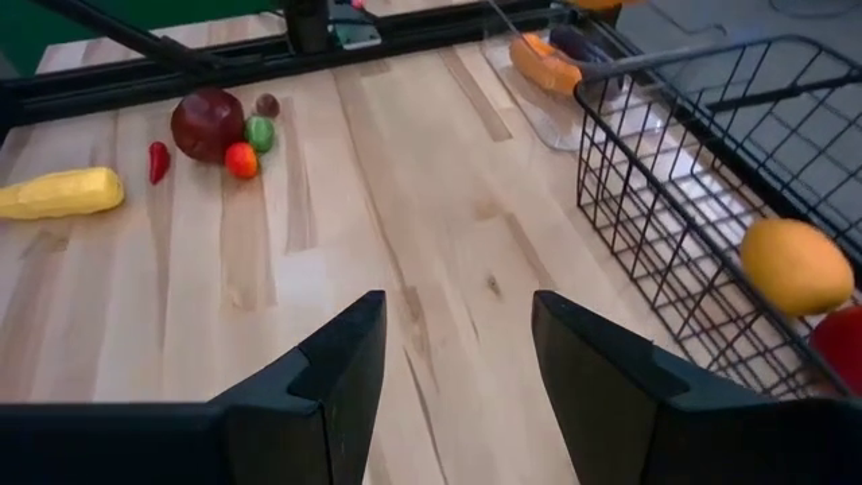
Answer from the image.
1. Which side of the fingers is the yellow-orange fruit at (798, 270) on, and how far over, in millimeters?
The lateral move that lines the hand up with the yellow-orange fruit at (798, 270) is 249 millimetres to the right.
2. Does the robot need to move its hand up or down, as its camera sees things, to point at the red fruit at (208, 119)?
The gripper, to aim squarely at the red fruit at (208, 119), must move in the image up.
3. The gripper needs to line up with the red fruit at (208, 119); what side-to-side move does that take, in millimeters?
Measured sideways from the fingers, the position of the red fruit at (208, 119) is 224 millimetres to the left.
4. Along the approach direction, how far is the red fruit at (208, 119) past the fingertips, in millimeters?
Moving straight along its axis, the tool tip reaches the level of the red fruit at (208, 119) after 338 millimetres.
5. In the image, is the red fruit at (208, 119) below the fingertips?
No.
